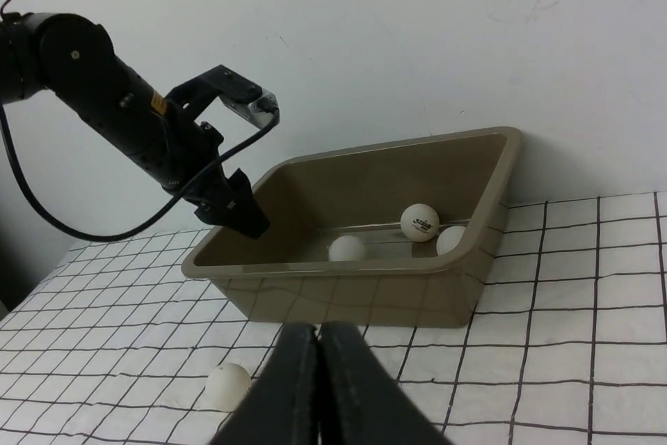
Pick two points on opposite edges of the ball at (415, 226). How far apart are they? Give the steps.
Actual span ~ 3.9 cm
Opposite edges: (406, 236), (433, 209)
Apparent span = sqrt((433 - 406)**2 + (236 - 209)**2) = 38 px
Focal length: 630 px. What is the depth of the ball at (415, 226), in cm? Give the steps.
Distance from the camera = focal length * actual span / apparent span = 630 * 3.9 / 38 = 64.7 cm
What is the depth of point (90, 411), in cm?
63.7
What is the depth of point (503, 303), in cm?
54.2
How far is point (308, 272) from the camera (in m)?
0.542
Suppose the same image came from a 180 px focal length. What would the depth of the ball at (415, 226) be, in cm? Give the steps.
Distance from the camera = focal length * actual span / apparent span = 180 * 3.9 / 38 = 18.5 cm
